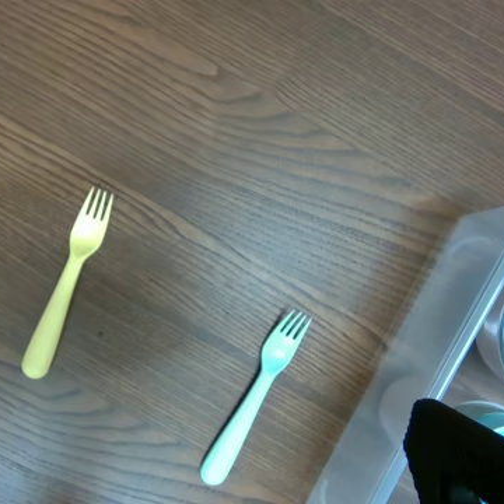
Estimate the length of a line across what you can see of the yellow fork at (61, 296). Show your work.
Physical span ≈ 16.0 cm
Edges: (30, 377), (104, 191)
Span in the image = √((104 − 30)² + (377 − 191)²) = 200 px
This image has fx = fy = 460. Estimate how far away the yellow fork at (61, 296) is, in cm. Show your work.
Depth = focal length × physical span / span in the image = 460 × 16.0 / 200 = 36.8 cm
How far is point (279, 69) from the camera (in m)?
0.374
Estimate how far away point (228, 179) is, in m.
0.374
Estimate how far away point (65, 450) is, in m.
0.371
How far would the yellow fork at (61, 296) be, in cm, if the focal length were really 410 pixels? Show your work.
Depth = focal length × physical span / span in the image = 410 × 16.0 / 200 = 32.8 cm
